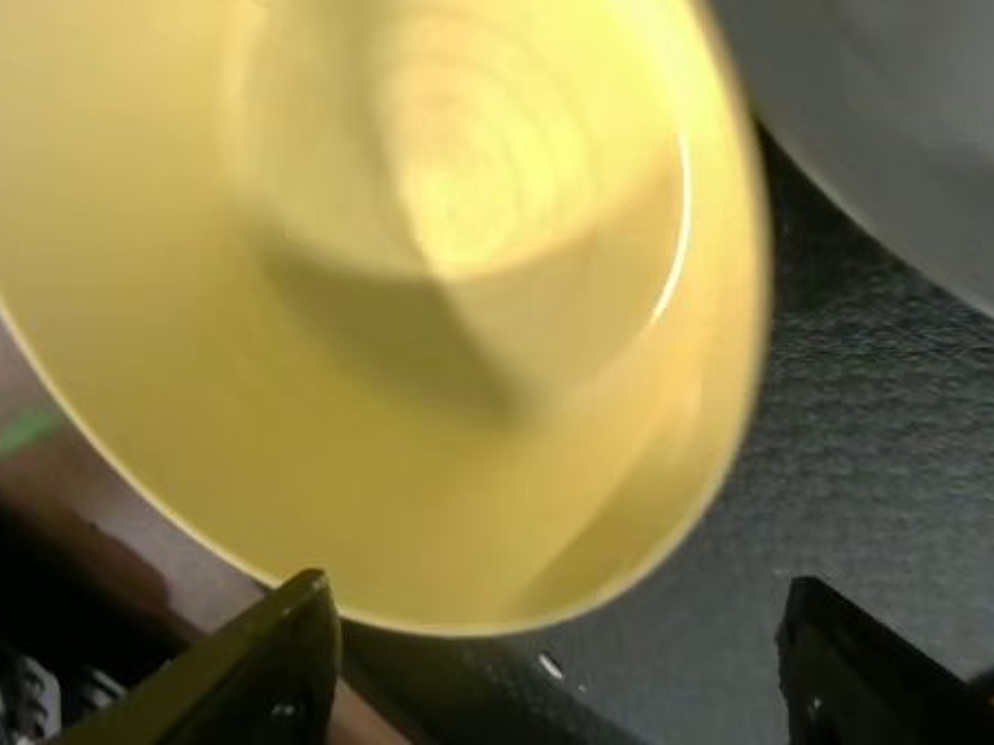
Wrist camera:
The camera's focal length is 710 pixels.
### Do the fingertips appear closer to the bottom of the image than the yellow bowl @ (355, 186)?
yep

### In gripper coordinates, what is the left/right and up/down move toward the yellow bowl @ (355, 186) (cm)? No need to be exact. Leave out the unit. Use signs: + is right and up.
[-4, 4]

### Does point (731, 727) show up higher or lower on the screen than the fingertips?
lower

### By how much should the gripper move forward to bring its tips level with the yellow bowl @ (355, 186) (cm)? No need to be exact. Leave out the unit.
6

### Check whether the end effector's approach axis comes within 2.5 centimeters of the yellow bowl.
nope

